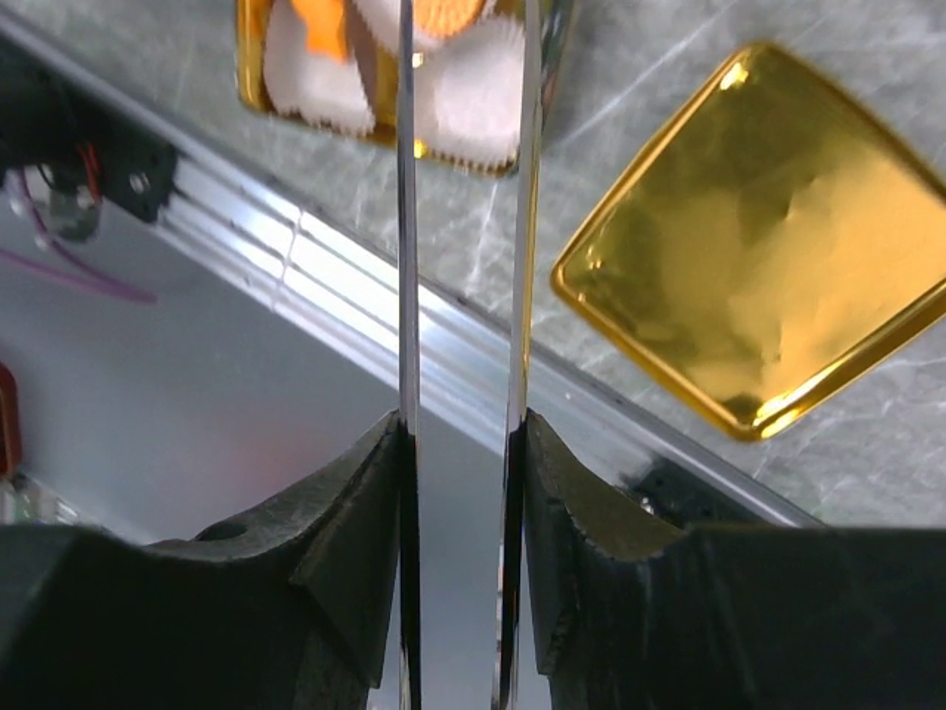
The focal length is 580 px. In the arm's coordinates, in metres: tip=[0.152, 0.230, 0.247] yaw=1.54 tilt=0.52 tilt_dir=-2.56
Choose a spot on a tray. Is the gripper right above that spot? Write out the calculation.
Tray: pixel (760, 258)
Spot straight below the gripper: (601, 218)
Gap right in the image ≈ 0.093 m
Gap up in the image ≈ -0.017 m
Image right, in the arm's axes = (cos(yaw), sin(yaw)) = (cos(1.54), sin(1.54)) = (0.031, 1.000)
Image up, in the arm's axes = (-sin(yaw), cos(yaw)) = (-1.000, 0.031)
Move = gap right × image right + gap up × image up = 0.093 × (0.031, 1.000) + (-0.017) × (-1.000, 0.031) = (0.020, 0.092) m
Goal = tip + move = (0.152, 0.230) + (0.020, 0.092) = (0.172, 0.322) m
Length of the move = √(0.020² + 0.092²) = 0.094 m
Lined up (within 0.02 m)? 0.094 ≥ 0.02, so no
